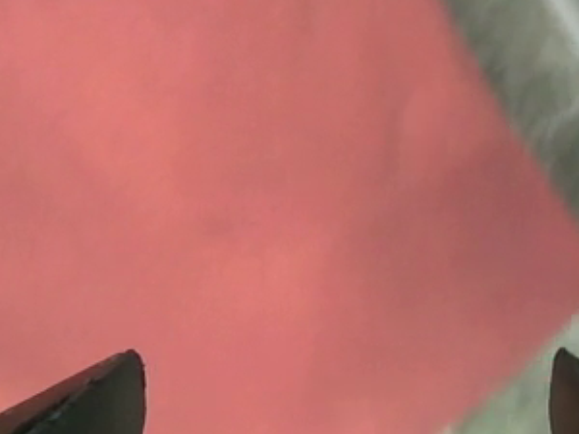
The camera depth at the point at (14, 417) is 11.1 centimeters.
The direct distance between the point at (255, 217) and the point at (20, 189) works out to 8.5 centimeters.
The depth of the point at (255, 217) is 28.9 centimeters.
